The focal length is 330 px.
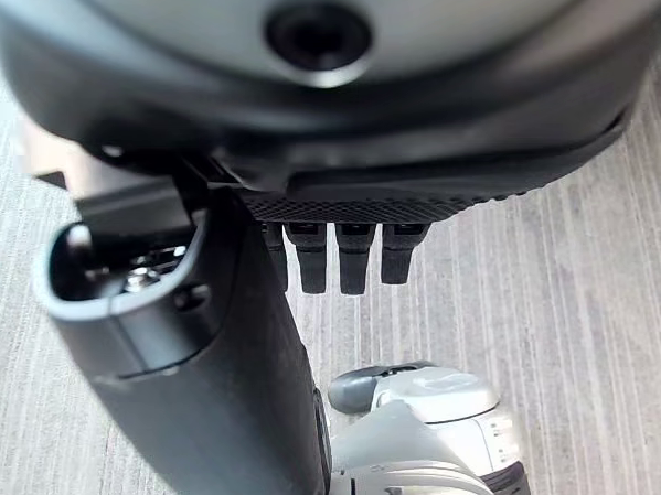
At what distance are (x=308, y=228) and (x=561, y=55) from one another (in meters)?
0.097

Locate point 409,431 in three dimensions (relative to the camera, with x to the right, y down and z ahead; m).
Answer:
(0.052, 0.120, 0.213)

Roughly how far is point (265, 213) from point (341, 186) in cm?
3.2

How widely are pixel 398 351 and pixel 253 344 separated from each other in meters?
0.571

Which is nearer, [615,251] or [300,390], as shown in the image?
[300,390]

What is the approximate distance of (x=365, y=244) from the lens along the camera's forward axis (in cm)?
14.6

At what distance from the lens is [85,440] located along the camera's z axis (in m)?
0.643

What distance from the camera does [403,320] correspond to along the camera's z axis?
608 mm

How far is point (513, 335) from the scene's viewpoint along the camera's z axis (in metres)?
0.575

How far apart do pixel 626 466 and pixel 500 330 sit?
26.8cm

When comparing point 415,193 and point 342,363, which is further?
point 342,363

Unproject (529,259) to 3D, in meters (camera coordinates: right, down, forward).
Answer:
(0.360, 0.023, 0.603)

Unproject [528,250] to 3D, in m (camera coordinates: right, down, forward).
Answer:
(0.360, 0.007, 0.606)

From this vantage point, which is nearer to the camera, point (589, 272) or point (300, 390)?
point (300, 390)

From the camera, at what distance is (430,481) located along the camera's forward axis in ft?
0.501

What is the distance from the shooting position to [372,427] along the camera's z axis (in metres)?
0.225

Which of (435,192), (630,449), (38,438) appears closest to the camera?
(435,192)

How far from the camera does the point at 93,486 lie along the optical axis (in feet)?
2.028

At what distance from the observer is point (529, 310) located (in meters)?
0.581

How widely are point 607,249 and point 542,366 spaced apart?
239mm

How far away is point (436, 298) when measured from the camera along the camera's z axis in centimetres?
60.9

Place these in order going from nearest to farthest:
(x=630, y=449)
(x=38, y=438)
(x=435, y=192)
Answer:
(x=435, y=192) < (x=630, y=449) < (x=38, y=438)

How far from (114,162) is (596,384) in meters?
0.716
